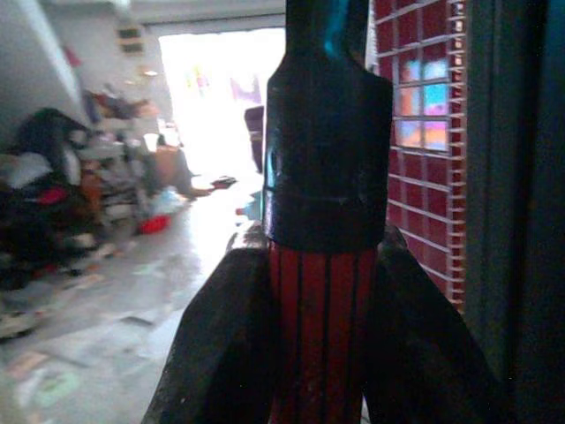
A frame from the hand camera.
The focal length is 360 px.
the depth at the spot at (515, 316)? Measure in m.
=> 0.592 m
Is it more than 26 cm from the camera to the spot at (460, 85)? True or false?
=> true
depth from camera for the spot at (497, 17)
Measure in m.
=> 0.435 m
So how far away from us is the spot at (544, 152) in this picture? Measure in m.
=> 0.489 m
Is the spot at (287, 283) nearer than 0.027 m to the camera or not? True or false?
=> false
